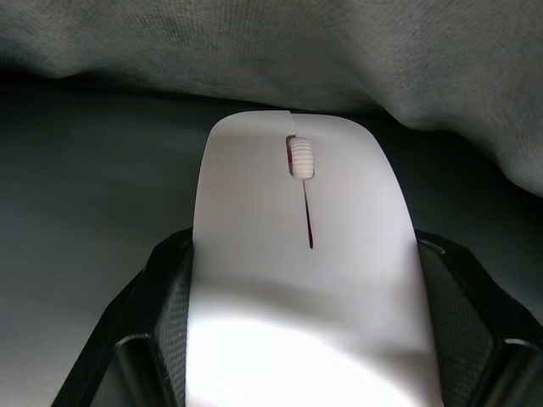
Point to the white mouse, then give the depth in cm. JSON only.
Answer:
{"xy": [255, 195], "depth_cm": 8.9}

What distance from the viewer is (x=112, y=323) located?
6.1cm

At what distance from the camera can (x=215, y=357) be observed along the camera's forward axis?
0.070 meters

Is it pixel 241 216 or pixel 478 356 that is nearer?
pixel 478 356

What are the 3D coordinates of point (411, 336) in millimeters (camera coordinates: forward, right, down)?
(74, 31, 30)

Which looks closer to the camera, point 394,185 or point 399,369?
point 399,369

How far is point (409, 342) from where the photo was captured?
7.3cm

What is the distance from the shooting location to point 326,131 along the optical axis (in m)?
0.107

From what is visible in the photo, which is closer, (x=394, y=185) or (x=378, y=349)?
(x=378, y=349)

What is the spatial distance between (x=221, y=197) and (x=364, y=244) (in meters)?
0.039

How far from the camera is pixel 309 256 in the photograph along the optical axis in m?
0.080

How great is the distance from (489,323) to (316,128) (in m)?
0.071

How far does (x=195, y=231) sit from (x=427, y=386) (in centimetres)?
6.2

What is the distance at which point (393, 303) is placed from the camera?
7.6 cm

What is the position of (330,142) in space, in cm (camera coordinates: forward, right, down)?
(10.4, 1.8, -1.9)

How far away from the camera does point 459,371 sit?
6.6cm

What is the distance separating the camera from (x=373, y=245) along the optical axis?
0.274 feet

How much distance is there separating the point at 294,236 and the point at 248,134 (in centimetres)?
3.9
